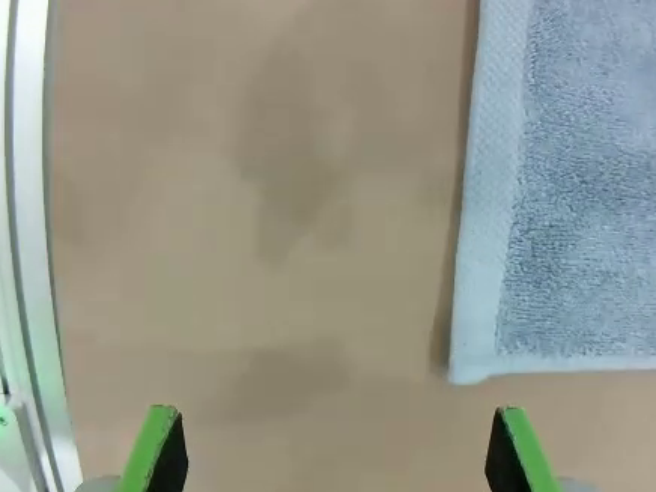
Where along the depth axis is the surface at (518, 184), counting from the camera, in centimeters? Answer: The camera is 17.5 cm from the surface at (518, 184).
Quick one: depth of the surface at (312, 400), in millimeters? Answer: Maybe 200 mm.
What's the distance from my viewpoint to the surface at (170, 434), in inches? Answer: It's 5.0 in away.
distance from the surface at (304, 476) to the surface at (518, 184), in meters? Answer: roughly 0.142 m
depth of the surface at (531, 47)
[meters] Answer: Roughly 0.162 m from the viewpoint.
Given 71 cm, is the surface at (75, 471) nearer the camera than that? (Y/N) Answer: Y
